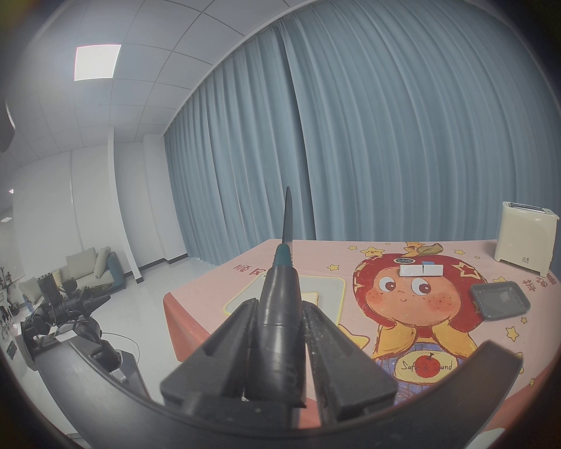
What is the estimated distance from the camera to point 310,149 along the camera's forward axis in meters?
1.039

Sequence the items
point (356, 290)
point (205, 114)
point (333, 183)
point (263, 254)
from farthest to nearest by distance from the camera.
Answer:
point (205, 114)
point (333, 183)
point (263, 254)
point (356, 290)

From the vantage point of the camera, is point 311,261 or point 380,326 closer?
point 380,326

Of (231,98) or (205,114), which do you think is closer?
(231,98)

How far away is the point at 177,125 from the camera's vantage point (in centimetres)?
212.3

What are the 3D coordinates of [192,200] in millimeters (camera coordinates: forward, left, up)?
(2314, 1478, 409)

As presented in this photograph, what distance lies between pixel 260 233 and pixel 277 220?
0.957ft

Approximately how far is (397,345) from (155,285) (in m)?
2.963

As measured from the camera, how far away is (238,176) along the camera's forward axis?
1567 millimetres

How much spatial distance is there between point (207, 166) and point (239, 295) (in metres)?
1.955

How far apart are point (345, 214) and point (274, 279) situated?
1.084 m

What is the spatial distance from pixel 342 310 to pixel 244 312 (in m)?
0.274

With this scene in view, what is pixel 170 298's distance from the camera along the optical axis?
37.4 centimetres

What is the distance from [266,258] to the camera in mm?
588

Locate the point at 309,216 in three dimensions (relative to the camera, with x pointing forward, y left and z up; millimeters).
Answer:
(1211, -230, 69)

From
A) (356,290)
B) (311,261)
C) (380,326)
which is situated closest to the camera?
(380,326)

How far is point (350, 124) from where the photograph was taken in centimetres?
88.3

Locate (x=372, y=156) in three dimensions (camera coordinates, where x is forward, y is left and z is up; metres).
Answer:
(0.850, -0.602, 0.447)

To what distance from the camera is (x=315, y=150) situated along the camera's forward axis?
1039 millimetres

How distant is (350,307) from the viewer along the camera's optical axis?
0.879ft

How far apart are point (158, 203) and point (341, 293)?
3.655 metres

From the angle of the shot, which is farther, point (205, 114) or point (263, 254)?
point (205, 114)

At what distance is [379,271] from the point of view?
35.7 cm
